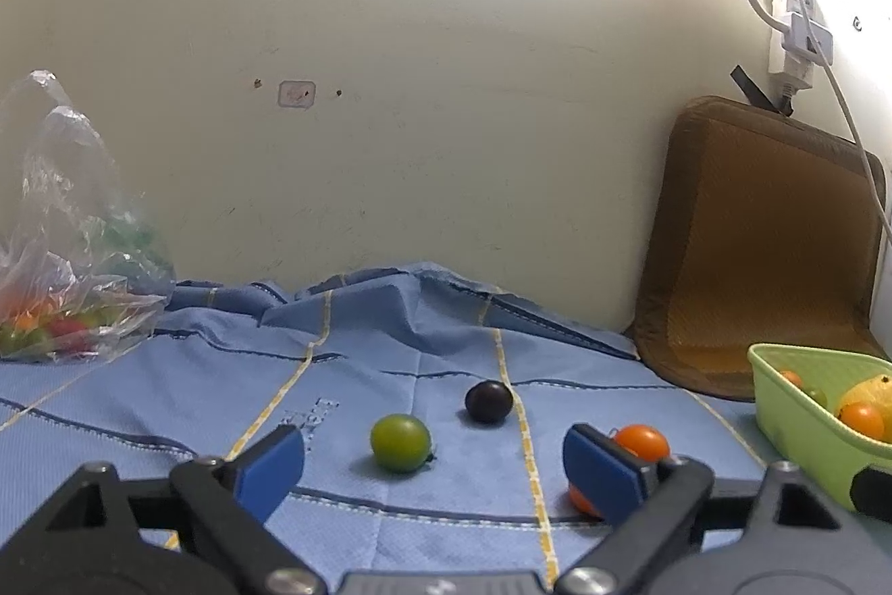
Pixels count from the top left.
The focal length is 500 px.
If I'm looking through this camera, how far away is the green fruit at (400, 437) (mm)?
About 245mm
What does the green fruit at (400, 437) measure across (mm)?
About 31mm
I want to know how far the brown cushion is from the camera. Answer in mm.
About 455mm
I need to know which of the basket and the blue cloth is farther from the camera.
The blue cloth
